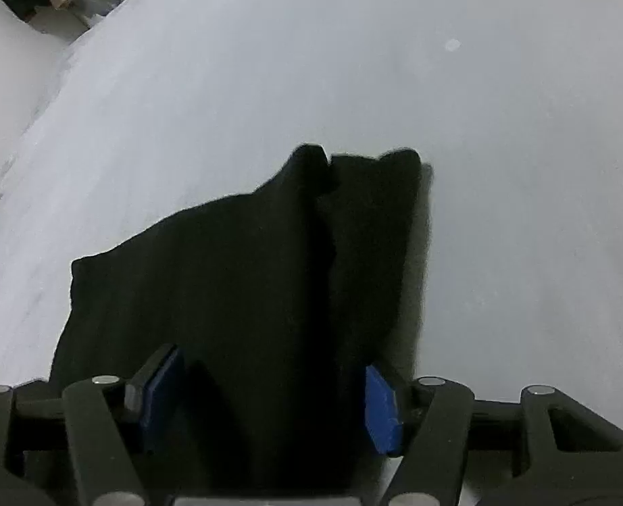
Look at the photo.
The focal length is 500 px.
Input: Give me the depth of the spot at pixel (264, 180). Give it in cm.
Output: It's roughly 27.7 cm from the lens.
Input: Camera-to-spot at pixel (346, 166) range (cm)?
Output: Estimated at 18.6 cm.
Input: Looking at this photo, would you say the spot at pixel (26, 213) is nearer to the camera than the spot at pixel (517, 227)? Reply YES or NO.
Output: NO
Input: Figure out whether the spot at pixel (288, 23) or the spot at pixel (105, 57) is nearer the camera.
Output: It looks like the spot at pixel (288, 23) is nearer.
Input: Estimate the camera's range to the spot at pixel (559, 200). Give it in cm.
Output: About 15.7 cm from the camera.
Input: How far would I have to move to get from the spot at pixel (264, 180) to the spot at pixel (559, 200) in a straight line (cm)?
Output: About 16.5 cm.
